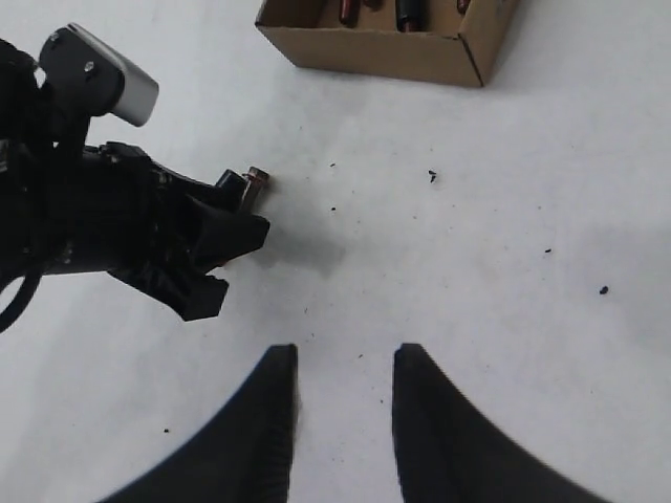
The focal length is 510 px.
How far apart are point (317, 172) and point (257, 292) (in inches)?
3.61

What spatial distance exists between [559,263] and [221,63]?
30.3 centimetres

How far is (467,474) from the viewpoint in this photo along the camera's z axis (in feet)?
0.222

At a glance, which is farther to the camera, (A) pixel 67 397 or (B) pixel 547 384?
(A) pixel 67 397

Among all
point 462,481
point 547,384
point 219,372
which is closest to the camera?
point 462,481

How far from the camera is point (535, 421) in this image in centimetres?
25.3

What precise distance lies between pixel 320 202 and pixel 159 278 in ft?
0.393

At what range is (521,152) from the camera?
0.955ft

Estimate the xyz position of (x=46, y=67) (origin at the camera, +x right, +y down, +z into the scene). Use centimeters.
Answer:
(-12.4, -6.9, 21.9)

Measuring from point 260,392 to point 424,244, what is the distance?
22.5 centimetres

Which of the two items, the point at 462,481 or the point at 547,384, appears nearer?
the point at 462,481

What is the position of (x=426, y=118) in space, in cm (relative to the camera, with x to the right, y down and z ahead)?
(5.4, -7.0, 32.4)

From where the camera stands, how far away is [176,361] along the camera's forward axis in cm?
36.3

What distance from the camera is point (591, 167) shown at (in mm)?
272

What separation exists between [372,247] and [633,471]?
171 mm

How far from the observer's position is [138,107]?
22.9 centimetres

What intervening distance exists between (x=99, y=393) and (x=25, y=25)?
43.9 cm

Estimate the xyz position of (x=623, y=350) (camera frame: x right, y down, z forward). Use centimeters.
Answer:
(13.4, 5.7, 24.4)

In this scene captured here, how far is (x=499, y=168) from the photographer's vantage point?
11.59 inches

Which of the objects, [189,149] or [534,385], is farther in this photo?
[189,149]

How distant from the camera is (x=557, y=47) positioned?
0.978 ft

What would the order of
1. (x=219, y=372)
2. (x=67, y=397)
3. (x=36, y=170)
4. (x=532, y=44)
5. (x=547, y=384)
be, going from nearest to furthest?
(x=36, y=170) → (x=547, y=384) → (x=532, y=44) → (x=219, y=372) → (x=67, y=397)

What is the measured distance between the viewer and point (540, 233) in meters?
0.275
